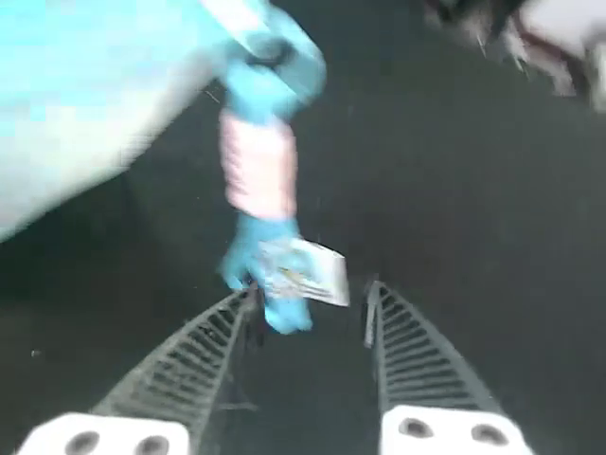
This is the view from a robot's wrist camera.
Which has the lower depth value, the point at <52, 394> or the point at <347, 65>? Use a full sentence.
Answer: In this photo, of the point at <52, 394> and the point at <347, 65>, the one closer to the camera is the point at <52, 394>.
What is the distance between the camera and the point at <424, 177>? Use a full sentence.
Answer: The point at <424, 177> sits 30.8 cm from the camera.
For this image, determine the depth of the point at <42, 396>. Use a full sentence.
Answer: Looking through the camera, the point at <42, 396> is about 21.8 cm away.
